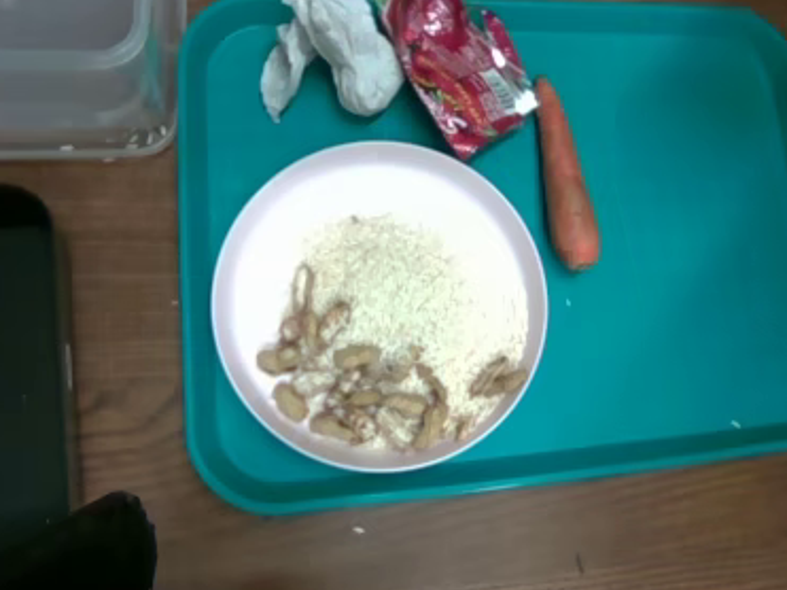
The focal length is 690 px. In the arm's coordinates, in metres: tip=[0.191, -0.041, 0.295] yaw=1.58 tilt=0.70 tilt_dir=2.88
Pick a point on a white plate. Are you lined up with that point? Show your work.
White plate: at (363, 179)
Where the gripper would land if lowered straight down: (359, 458)
Gap right in the image ≈ -0.005 m
Gap up in the image ≈ 0.159 m
Image right, in the arm's axes = (cos(yaw), sin(yaw)) = (cos(1.58), sin(1.58)) = (-0.009, 1.000)
Image up, in the arm's axes = (-sin(yaw), cos(yaw)) = (-1.000, -0.009)
Move = gap right · image right + gap up · image up = -0.005 · (-0.009, 1.000) + 0.159 · (-1.000, -0.009) = (-0.159, -0.006) m
Target = tip + move = (0.191, -0.041) + (-0.159, -0.006) = (0.032, -0.047) m
Distance to move = √((-0.159)² + (-0.006)²) = 0.159 m
Lined up (within 0.02 m)? 0.159 ≥ 0.02, so no
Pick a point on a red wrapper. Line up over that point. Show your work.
Red wrapper: at (459, 56)
Where the gripper would land if lowered straight down: (359, 458)
Gap right in the image ≈ 0.049 m
Gap up in the image ≈ 0.242 m
Image right, in the arm's axes = (cos(yaw), sin(yaw)) = (cos(1.58), sin(1.58)) = (-0.009, 1.000)
Image up, in the arm's axes = (-sin(yaw), cos(yaw)) = (-1.000, -0.009)
Move = gap right · image right + gap up · image up = 0.049 · (-0.009, 1.000) + 0.242 · (-1.000, -0.009) = (-0.242, 0.047) m
Target = tip + move = (0.191, -0.041) + (-0.242, 0.047) = (-0.051, 0.006) m
Distance to move = √((-0.242)² + 0.047²) = 0.247 m
Already lined up (within 0.02 m)? 0.247 ≥ 0.02, so no
